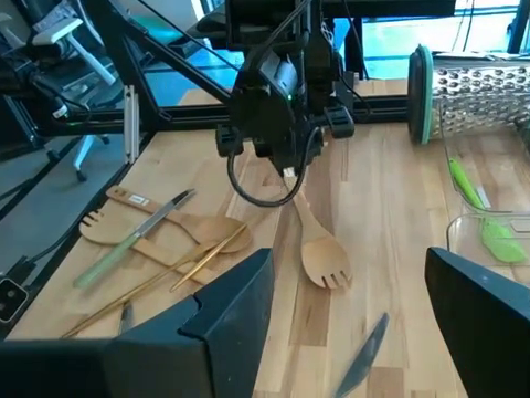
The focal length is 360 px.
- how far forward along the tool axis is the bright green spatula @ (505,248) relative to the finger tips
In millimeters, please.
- 320 mm.
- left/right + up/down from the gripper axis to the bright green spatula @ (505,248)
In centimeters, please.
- Right 23.2 cm, then down 16.9 cm.
